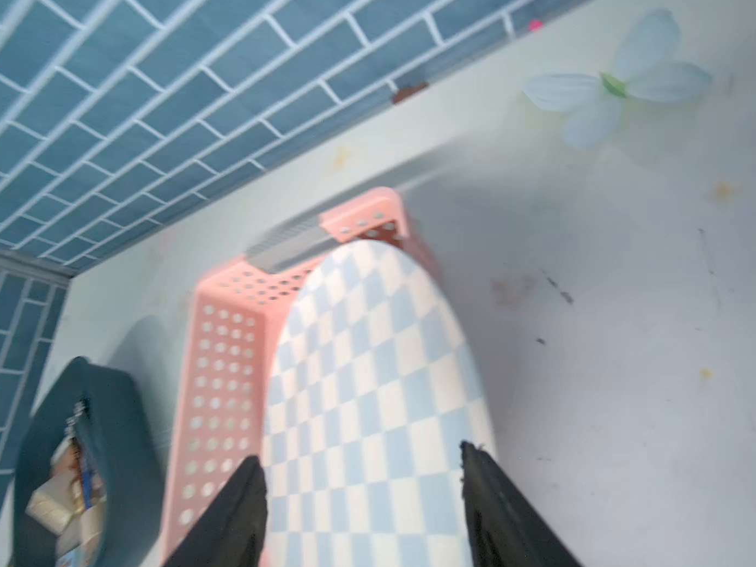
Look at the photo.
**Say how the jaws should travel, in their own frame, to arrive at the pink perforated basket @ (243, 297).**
11.0cm to the left, 10.2cm down and 23.7cm forward.

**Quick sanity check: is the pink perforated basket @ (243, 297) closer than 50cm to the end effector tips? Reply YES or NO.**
YES.

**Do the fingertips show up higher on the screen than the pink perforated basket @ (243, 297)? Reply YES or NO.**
NO.

